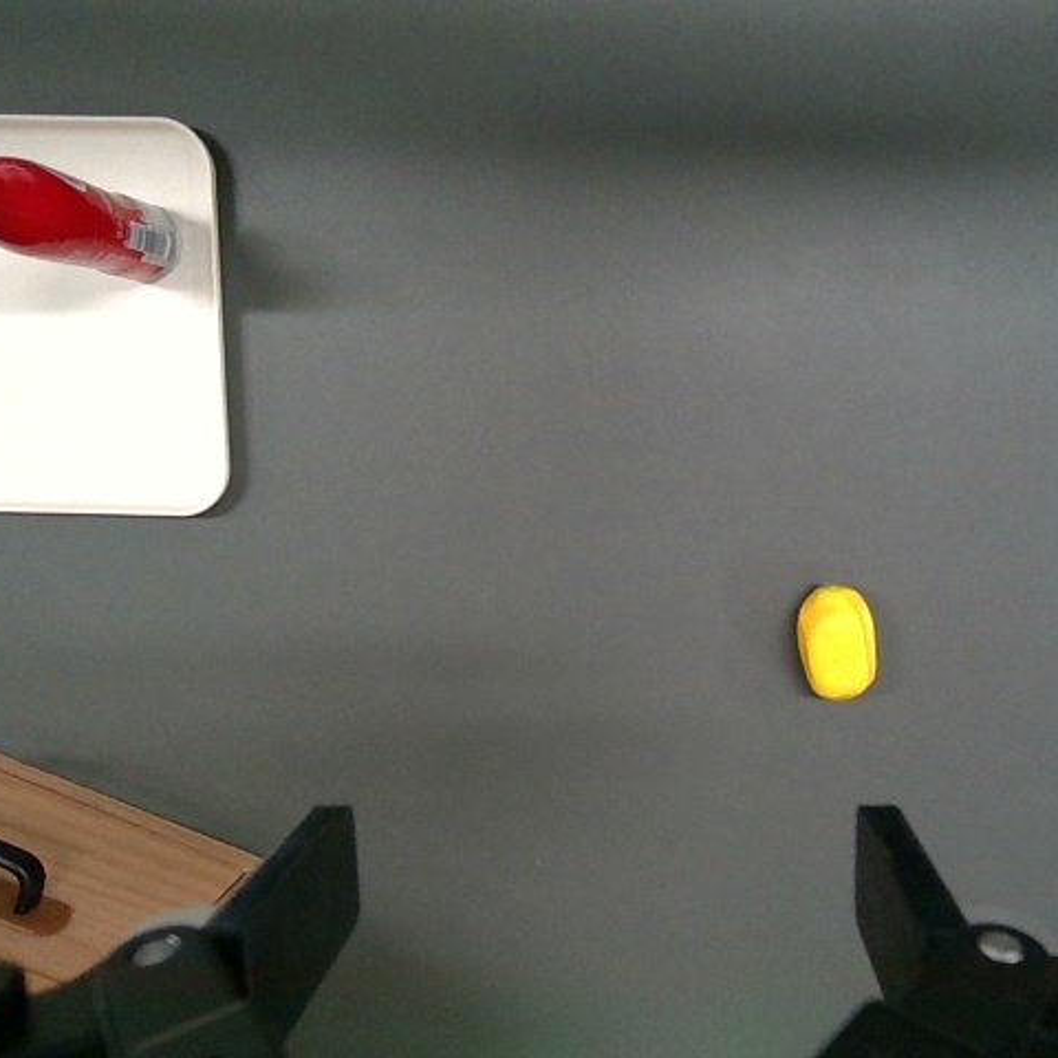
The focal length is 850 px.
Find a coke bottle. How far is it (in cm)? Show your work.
Location: (29, 208)
Opposite edges: (39, 257), (65, 178)
Size in pixels = √((65 - 39)² + (257 - 178)²) = 83 px
Physical size ≈ 4.7 cm
Depth = focal length · physical size / size in pixels = 850 · 4.7 / 83 = 48.1 cm
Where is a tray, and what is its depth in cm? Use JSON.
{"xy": [78, 375], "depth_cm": 59.0}
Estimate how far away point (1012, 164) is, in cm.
56.0
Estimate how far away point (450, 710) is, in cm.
62.0
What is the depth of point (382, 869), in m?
0.639
